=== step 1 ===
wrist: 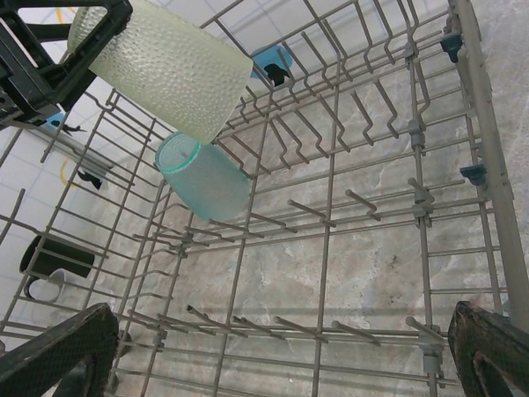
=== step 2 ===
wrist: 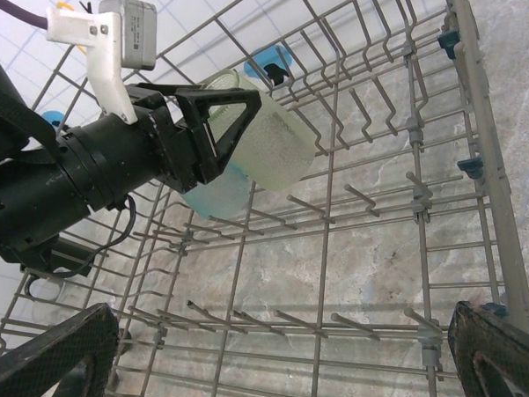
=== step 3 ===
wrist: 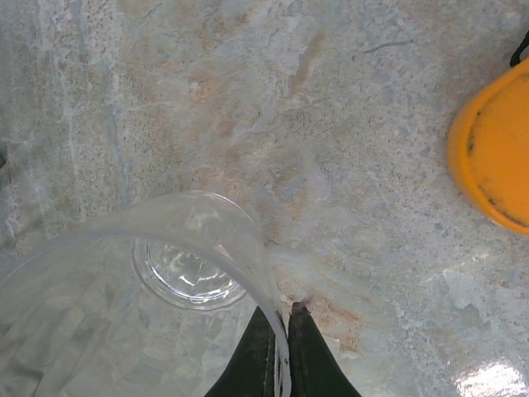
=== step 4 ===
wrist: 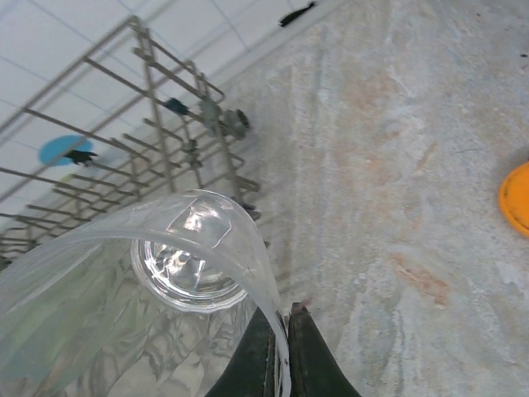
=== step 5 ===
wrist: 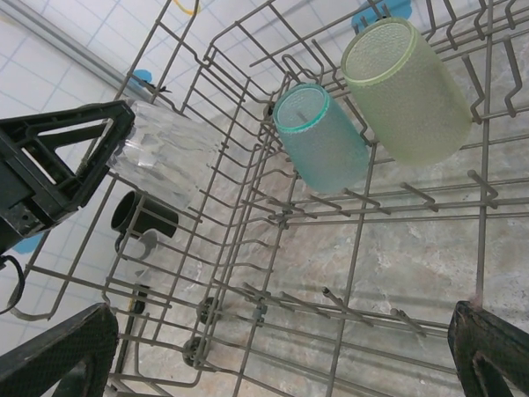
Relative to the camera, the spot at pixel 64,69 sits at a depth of 735 mm.
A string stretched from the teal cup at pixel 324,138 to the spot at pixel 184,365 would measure 367 mm.
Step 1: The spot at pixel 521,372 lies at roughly 66 mm from the camera.
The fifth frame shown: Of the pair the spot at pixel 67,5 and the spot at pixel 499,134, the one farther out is the spot at pixel 67,5.
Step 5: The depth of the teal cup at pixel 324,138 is 304 mm.
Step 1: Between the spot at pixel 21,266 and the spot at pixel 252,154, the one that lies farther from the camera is the spot at pixel 21,266.
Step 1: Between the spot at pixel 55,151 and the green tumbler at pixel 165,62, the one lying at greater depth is the spot at pixel 55,151.
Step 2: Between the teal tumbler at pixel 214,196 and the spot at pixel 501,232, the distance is 304 mm.
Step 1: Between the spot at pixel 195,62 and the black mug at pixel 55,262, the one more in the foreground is the spot at pixel 195,62.
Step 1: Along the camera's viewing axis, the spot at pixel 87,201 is 887 mm out.
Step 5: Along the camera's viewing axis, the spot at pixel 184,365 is 474 mm out.
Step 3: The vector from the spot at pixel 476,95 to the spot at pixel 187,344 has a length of 165 mm.
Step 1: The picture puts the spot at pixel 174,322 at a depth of 402 mm.
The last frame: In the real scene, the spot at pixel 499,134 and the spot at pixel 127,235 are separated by 408 mm, point to point.
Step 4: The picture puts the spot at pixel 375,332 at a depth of 293 mm.
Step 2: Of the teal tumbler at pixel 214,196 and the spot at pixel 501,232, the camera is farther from the teal tumbler at pixel 214,196.
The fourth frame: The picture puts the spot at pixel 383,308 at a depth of 293 mm.
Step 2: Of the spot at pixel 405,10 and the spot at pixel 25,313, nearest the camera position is the spot at pixel 405,10.
